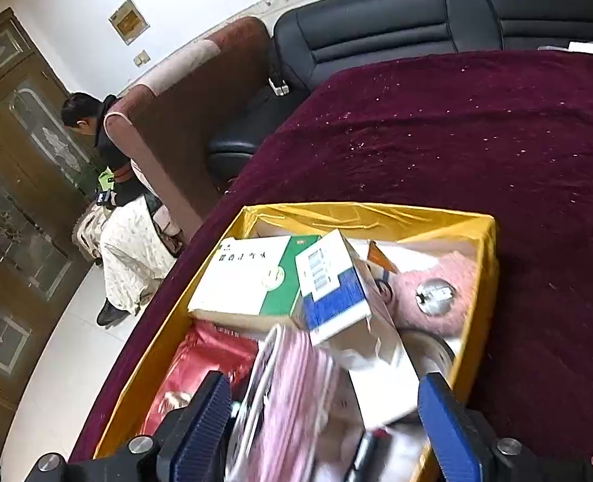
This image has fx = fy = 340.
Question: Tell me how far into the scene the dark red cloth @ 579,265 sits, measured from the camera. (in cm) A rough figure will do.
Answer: 18 centimetres

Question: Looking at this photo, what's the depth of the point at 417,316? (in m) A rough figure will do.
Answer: 0.19 metres

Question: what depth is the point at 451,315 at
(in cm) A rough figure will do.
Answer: 18 centimetres

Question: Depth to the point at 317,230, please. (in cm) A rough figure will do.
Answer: 29 centimetres

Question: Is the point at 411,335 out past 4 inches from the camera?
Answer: yes

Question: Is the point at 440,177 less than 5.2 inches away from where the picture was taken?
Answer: no

